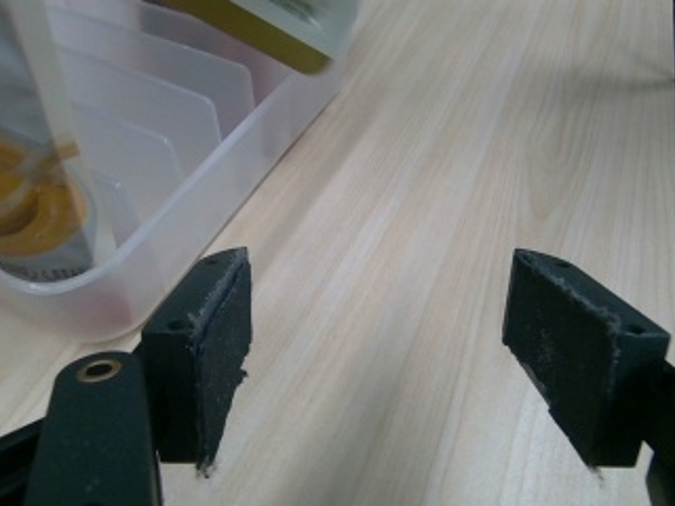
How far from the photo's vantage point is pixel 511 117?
0.28 m

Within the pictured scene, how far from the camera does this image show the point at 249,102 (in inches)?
7.56

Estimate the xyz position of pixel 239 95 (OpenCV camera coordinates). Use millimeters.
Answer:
(-41, -66, 191)

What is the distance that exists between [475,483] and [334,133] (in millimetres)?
191

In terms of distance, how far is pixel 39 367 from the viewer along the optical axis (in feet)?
0.56

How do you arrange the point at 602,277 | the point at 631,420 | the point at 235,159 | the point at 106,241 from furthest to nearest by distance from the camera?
the point at 602,277 > the point at 235,159 > the point at 106,241 > the point at 631,420

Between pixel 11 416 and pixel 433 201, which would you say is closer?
pixel 11 416

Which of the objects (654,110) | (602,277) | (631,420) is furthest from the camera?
(654,110)

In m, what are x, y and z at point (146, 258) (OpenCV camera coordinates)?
(-0.065, 0.002, 0.157)

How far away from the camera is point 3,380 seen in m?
0.17

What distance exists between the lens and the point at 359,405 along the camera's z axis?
168 millimetres

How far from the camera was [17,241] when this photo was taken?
0.14 m

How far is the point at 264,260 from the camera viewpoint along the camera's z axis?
0.679ft

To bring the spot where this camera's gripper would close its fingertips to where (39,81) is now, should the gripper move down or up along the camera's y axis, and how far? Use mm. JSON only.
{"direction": "up", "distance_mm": 49}

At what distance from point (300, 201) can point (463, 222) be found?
0.268ft

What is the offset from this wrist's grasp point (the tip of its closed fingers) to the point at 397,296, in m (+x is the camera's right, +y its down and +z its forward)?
(0.016, 0.011, 0.085)

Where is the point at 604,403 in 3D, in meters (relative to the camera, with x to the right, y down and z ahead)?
(0.042, 0.024, 0.071)

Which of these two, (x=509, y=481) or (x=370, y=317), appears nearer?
(x=509, y=481)

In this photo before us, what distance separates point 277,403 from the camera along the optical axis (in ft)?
0.55

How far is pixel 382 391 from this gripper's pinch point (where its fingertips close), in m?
0.07

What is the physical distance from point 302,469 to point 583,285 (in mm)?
113

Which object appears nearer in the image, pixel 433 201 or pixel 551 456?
pixel 551 456

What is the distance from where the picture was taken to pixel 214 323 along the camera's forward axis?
0.08 meters

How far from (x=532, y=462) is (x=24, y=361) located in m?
0.19

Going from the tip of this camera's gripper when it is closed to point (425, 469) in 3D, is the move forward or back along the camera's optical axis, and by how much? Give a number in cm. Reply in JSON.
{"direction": "forward", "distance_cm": 4.3}

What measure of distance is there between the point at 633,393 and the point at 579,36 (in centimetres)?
37.1

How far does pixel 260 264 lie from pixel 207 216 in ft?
0.11
